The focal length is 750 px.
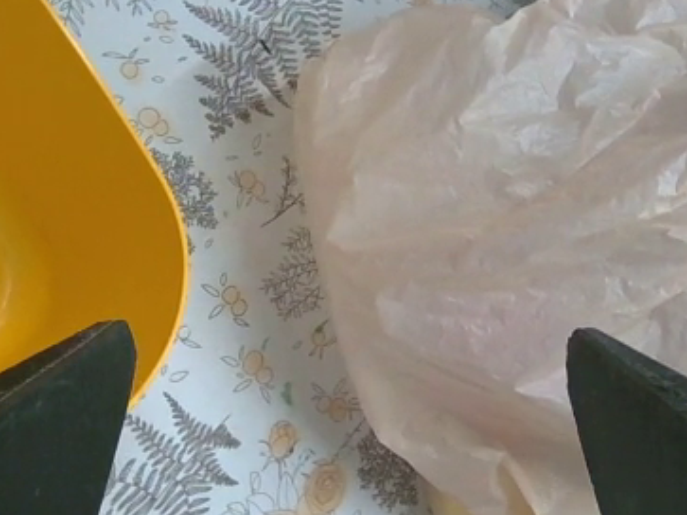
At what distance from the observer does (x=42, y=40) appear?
0.224 m

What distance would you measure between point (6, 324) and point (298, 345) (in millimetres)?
149

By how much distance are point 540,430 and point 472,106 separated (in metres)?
0.142

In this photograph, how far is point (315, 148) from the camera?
0.332m

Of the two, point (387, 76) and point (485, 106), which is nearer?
point (485, 106)

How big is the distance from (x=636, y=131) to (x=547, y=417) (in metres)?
0.123

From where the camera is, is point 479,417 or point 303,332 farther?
point 303,332

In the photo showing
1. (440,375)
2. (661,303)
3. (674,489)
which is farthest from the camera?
(440,375)

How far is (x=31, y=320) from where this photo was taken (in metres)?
0.311

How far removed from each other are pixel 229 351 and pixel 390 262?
0.354ft

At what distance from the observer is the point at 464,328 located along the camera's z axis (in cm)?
30.5

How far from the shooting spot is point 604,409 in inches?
4.98

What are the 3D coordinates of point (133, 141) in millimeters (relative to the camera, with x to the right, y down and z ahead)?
(-65, -36, 229)

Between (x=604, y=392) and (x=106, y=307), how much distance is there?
0.196 m

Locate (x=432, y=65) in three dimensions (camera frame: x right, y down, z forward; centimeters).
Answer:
(3.8, -8.1, 31.3)

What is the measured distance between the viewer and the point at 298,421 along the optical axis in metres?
0.395

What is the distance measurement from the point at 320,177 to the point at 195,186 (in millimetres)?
76

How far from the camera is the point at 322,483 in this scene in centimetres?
40.2

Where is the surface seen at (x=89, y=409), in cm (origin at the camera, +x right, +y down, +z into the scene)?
(-4.3, 2.6, 12.8)

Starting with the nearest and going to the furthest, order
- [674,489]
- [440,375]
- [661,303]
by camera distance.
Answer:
[674,489]
[661,303]
[440,375]

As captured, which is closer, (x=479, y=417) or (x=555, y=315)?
(x=555, y=315)

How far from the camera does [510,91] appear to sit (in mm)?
301

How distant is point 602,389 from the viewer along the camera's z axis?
12.8cm
